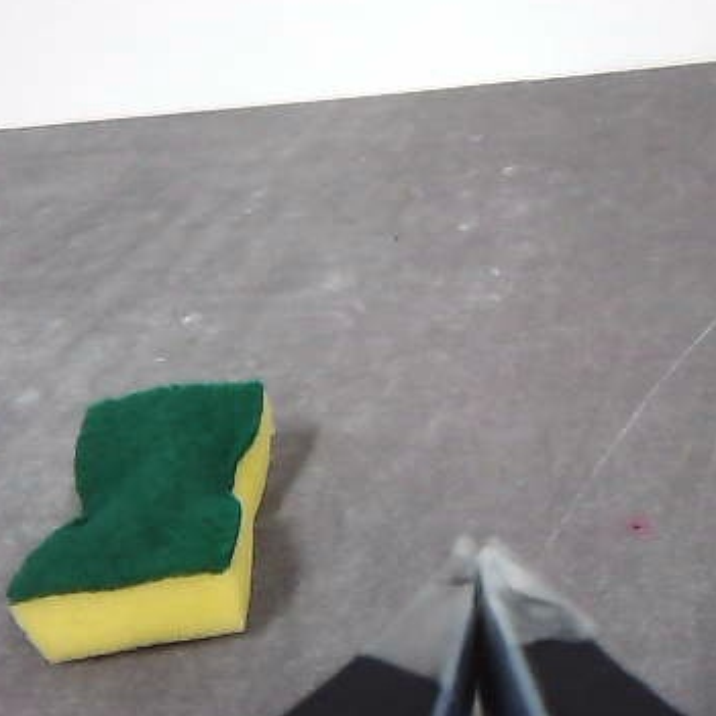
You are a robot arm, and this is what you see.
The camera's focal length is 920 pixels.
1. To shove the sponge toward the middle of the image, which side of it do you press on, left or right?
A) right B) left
B
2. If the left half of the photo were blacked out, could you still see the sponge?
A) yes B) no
B
